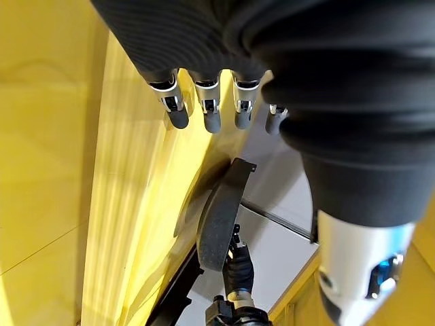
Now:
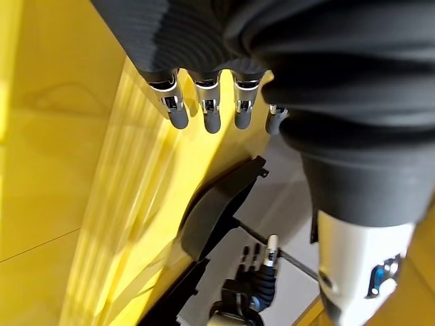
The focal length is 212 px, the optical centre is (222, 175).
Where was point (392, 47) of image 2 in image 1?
on the gripper
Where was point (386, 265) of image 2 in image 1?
on the gripper
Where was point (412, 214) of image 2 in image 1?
on the gripper
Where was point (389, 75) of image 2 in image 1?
on the gripper
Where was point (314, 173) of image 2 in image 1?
on the gripper
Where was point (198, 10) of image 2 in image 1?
on the gripper
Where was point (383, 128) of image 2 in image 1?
on the gripper
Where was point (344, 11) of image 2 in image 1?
on the gripper
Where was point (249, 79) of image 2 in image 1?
on the gripper
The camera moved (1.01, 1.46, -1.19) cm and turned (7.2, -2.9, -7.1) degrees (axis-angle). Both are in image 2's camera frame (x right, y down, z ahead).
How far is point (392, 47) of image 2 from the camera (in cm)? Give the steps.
Match in image 1: it moves with the camera, so can't triangulate
Estimated depth ≈ 3.8 cm
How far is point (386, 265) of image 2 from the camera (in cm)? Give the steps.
Match in image 1: it moves with the camera, so can't triangulate
Estimated depth ≈ 6.1 cm
